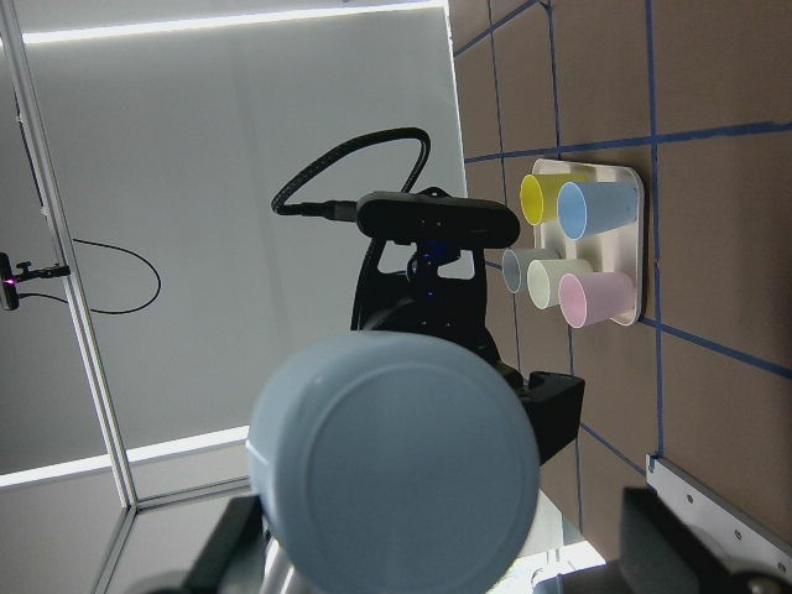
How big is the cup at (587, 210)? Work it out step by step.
Actual size ≈ 10.1 cm
Endpoints: (558, 210), (636, 210)
Size in pixels = 636 − 558 = 78 px
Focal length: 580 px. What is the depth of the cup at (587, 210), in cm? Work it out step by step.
Distance from the camera = focal length × actual size / size in pixels = 580 × 10.1 / 78 = 75.1 cm
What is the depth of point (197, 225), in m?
2.206
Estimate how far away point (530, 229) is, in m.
1.085
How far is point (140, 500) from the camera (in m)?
1.486
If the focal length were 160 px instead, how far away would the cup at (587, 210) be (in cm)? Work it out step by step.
Distance from the camera = focal length × actual size / size in pixels = 160 × 10.1 / 78 = 20.7 cm
